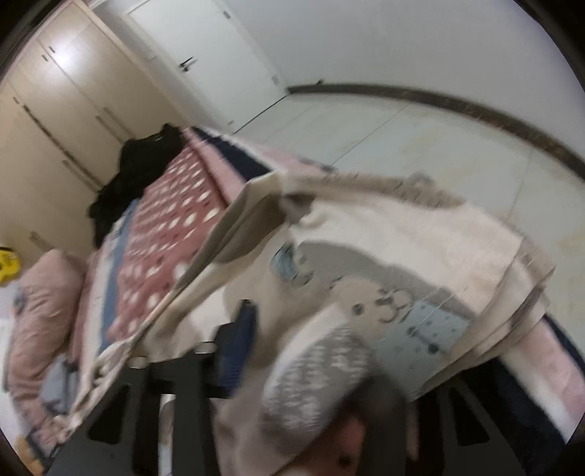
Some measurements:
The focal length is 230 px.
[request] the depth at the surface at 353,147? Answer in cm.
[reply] Approx. 103.1 centimeters
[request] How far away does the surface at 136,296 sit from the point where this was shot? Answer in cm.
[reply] Approx. 25.6 centimeters
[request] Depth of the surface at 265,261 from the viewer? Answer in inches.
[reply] Approx. 5.3 inches
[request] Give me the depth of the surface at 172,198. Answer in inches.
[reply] Approx. 14.7 inches
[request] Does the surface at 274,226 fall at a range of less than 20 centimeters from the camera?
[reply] Yes
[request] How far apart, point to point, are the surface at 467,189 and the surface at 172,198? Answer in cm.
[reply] Approx. 90.1 centimeters
